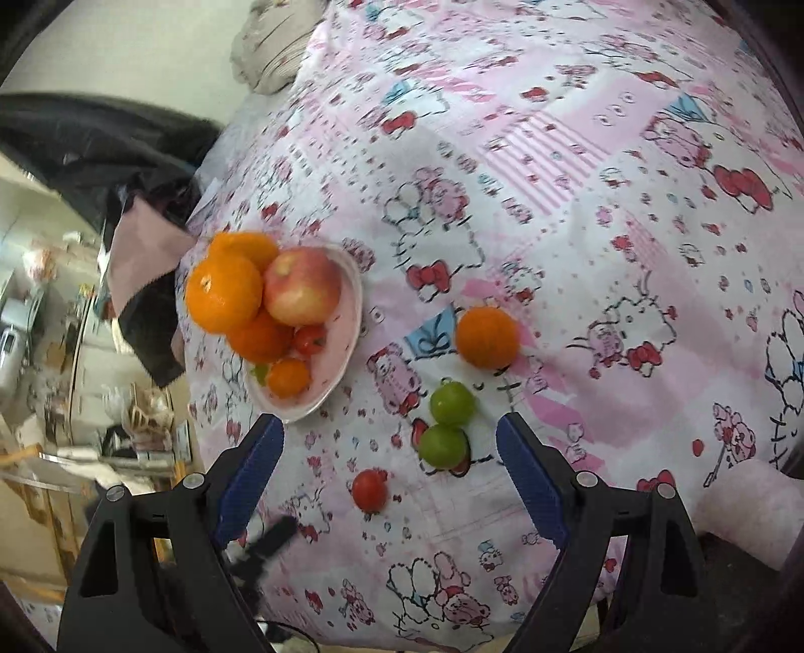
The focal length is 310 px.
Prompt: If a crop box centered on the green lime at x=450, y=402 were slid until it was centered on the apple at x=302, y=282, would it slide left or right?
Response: Left.

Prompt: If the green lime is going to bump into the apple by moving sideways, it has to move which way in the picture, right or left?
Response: Left.

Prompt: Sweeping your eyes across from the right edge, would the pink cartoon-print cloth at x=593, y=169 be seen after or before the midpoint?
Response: Before.

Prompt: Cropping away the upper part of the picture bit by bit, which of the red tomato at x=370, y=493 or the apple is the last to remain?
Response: The red tomato.

